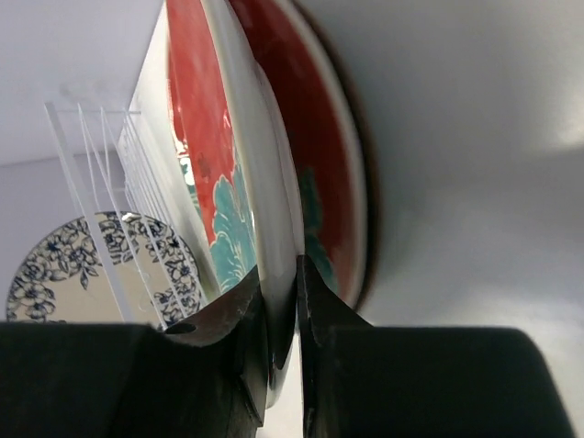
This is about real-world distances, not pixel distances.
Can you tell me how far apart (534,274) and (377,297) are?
3.55 inches

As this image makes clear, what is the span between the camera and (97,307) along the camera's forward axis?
1.441 ft

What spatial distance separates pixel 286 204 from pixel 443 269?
0.266 ft

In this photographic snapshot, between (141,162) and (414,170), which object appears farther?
(141,162)

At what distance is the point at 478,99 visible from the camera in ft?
0.407

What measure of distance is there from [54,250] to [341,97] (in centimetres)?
43.1

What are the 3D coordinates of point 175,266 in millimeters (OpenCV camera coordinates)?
(-151, 62, 471)

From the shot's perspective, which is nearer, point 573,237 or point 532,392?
point 532,392

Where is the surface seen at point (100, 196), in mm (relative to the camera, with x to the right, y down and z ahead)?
(-442, -53, 837)

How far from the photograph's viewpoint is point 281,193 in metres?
0.126

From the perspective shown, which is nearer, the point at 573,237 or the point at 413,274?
the point at 573,237

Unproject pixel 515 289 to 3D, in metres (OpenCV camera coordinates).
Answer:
(0.085, 0.027, 0.133)

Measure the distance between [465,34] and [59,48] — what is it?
1.328 feet

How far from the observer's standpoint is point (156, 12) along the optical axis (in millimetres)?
356

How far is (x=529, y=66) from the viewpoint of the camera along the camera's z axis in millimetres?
108

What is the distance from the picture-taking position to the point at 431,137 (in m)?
0.145

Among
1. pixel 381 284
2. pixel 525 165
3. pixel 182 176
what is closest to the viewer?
pixel 525 165

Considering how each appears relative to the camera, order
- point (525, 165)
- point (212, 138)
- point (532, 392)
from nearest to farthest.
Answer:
point (532, 392), point (525, 165), point (212, 138)

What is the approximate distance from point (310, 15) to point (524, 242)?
5.71 inches

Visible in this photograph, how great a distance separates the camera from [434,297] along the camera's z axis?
0.551 ft

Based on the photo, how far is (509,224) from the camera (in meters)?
0.128

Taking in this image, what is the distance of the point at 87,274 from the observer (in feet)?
1.470

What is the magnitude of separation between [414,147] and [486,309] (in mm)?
74
